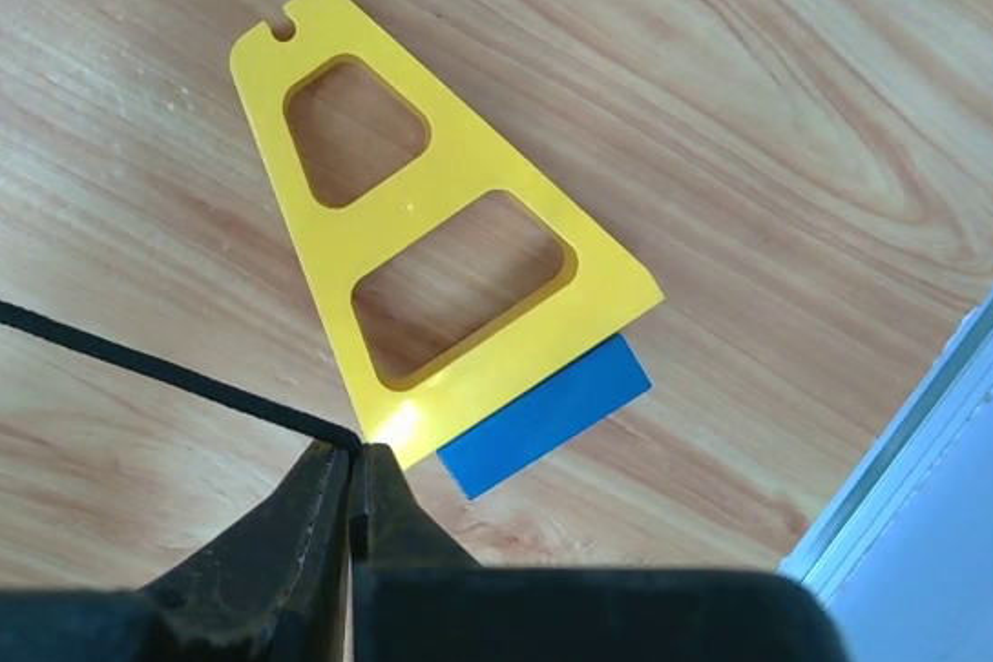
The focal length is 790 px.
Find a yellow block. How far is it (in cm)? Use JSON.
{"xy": [417, 409], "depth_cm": 22.7}
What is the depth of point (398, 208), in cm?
21.5
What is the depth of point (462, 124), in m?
0.21
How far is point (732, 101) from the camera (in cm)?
23.8
